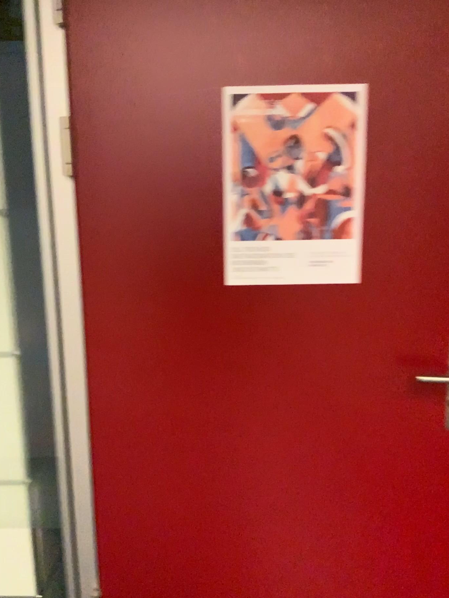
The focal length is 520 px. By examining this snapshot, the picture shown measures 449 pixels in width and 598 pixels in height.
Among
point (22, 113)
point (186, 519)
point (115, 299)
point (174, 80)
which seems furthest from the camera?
point (22, 113)

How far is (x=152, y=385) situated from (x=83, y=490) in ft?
1.04

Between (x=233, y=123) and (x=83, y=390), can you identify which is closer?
(x=233, y=123)

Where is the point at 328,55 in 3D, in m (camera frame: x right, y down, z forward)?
(0.22, -0.51, 1.09)

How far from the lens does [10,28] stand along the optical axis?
143 cm

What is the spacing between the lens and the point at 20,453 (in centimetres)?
139

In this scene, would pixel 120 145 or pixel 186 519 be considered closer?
pixel 120 145

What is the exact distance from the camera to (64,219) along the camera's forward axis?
3.74ft

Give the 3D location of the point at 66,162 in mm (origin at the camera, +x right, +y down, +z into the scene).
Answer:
(-340, -294, 1123)

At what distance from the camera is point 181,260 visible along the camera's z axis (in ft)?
3.81

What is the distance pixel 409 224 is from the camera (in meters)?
1.15

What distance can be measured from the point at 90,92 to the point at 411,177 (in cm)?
71

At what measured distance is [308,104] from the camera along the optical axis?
3.63ft

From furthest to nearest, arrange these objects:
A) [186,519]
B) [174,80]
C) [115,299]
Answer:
[186,519]
[115,299]
[174,80]

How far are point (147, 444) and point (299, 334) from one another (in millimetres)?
448

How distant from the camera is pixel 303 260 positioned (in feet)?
3.81

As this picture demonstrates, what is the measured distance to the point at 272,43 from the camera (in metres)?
1.08

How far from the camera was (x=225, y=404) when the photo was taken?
1239mm

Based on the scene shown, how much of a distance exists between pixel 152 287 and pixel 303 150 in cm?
44

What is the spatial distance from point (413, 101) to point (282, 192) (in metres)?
0.33

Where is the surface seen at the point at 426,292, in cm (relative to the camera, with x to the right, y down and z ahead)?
(45, -1, 118)

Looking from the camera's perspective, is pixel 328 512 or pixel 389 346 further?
pixel 328 512

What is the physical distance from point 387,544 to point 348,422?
0.34 meters
